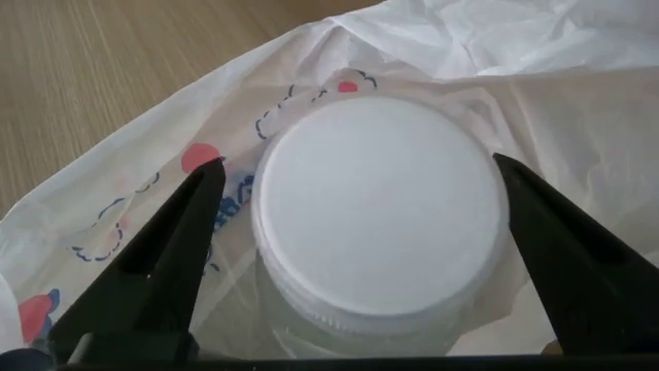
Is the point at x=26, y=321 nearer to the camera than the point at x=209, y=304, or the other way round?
the point at x=26, y=321

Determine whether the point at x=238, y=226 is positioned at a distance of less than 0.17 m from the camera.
nope

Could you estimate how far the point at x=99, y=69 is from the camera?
0.257 m

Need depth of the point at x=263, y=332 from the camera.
0.218 m

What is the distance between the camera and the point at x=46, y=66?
0.264 m

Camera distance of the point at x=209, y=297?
0.230 m

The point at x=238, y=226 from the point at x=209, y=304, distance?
0.058 m

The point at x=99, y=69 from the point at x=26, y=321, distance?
0.180 m

